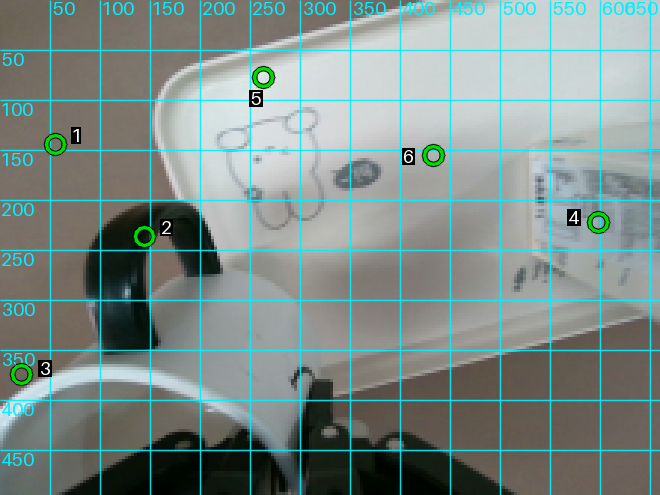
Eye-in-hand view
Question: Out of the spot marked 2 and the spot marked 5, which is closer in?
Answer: The spot marked 2.

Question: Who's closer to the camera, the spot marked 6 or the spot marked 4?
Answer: The spot marked 4.

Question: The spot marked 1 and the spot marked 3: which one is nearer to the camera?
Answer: The spot marked 1.

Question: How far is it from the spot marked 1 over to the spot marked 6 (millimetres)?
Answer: 221mm.

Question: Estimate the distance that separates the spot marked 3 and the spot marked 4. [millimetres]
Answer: 370mm.

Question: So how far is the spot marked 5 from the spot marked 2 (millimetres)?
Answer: 142mm.

